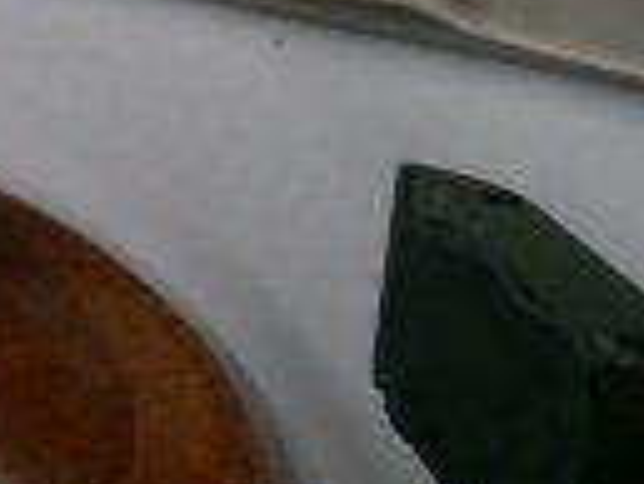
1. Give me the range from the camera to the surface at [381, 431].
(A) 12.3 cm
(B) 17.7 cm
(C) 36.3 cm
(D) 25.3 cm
A
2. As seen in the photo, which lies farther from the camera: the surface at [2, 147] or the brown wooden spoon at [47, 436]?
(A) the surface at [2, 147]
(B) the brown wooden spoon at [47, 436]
A
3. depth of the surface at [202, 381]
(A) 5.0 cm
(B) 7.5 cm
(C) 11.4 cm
C
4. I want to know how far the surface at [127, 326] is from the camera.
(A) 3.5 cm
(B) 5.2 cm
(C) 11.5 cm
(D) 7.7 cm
C
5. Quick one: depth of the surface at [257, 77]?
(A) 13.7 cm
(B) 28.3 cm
A
